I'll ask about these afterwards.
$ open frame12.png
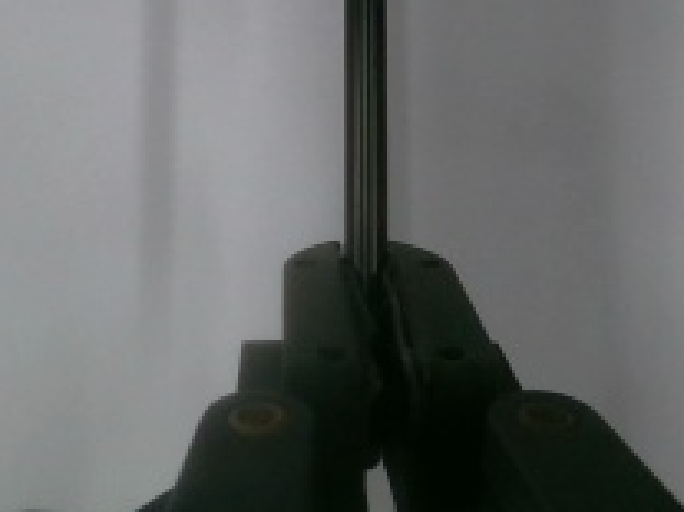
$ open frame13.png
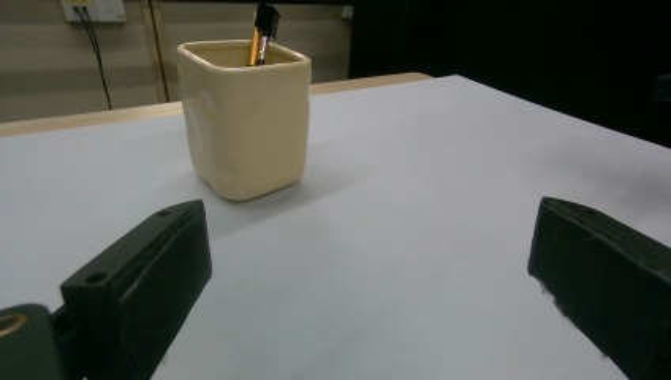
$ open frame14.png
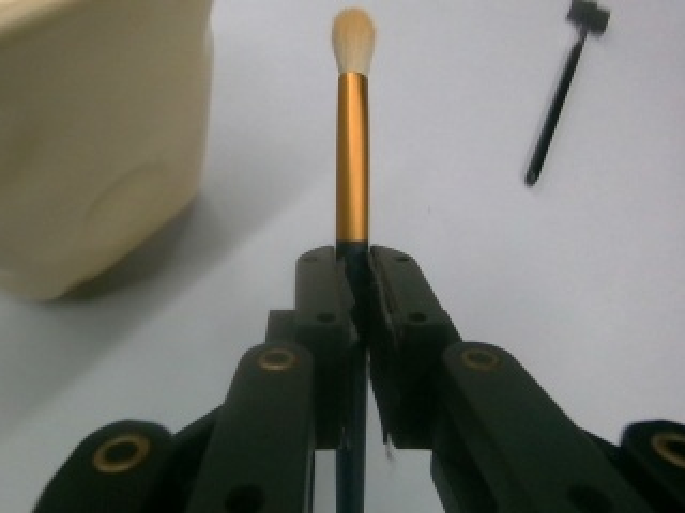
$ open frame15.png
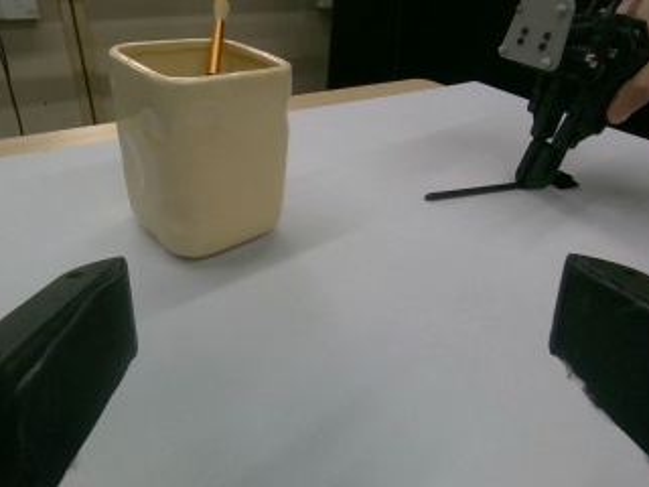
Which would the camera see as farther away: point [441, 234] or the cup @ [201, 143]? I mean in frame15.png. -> point [441, 234]
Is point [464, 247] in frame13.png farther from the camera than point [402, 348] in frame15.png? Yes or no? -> yes
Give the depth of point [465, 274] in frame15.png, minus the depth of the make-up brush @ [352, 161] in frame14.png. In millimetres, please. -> 206 millimeters
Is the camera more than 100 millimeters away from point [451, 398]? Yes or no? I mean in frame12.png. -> no
